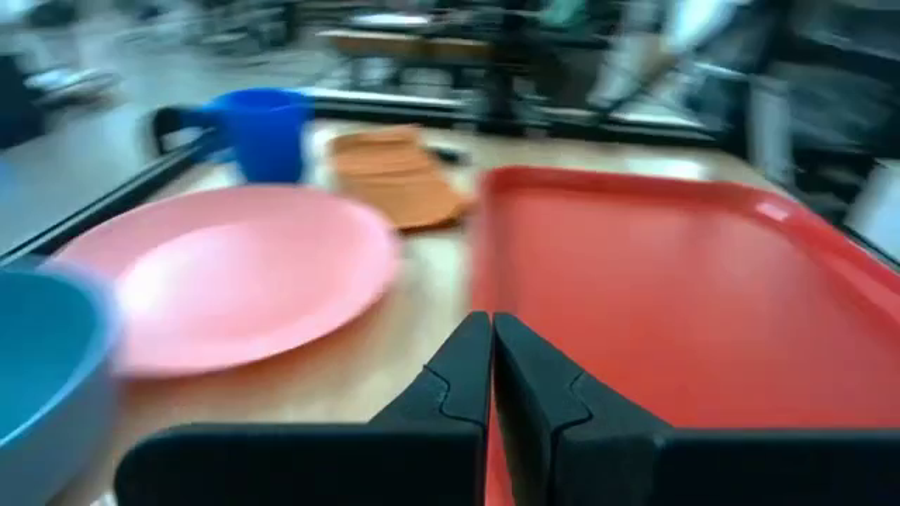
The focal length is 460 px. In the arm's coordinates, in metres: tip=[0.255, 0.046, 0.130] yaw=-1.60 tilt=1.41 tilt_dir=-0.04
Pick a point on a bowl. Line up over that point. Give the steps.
Bowl: at (58, 321)
Where the gripper would land: below the picture
Offset right in the picture ≈ -0.208 m
Offset up in the picture ≈ 0.097 m
Picture right, in the arm's axes = (cos(yaw), sin(yaw)) = (cos(-1.60), sin(-1.60)) = (-0.029, -1.000)
Picture up, in the arm's axes = (-sin(yaw), cos(yaw)) = (1.000, -0.029)
Move = offset right × picture right + offset up × picture up = -0.208 × (-0.029, -1.000) + 0.097 × (1.000, -0.029) = (0.103, 0.205) m
New position = tip + move = (0.255, 0.046) + (0.103, 0.205) = (0.358, 0.251) m
Length of the move = √(0.103² + 0.205²) = 0.229 m
Lined up to begin with (within 0.02 m)? 0.229 ≥ 0.02, so no
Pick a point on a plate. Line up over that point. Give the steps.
Plate: at (245, 266)
Where the gripper would land: below the picture
Offset right in the picture ≈ -0.172 m
Offset up in the picture ≈ 0.226 m
Picture right, in the arm's axes = (cos(yaw), sin(yaw)) = (cos(-1.60), sin(-1.60)) = (-0.029, -1.000)
Picture up, in the arm's axes = (-sin(yaw), cos(yaw)) = (1.000, -0.029)
Move = offset right × picture right + offset up × picture up = -0.172 × (-0.029, -1.000) + 0.226 × (1.000, -0.029) = (0.231, 0.165) m
New position = tip + move = (0.255, 0.046) + (0.231, 0.165) = (0.486, 0.211) m
Length of the move = √(0.231² + 0.165²) = 0.284 m
Lined up to begin with (within 0.02 m)? 0.284 ≥ 0.02, so no
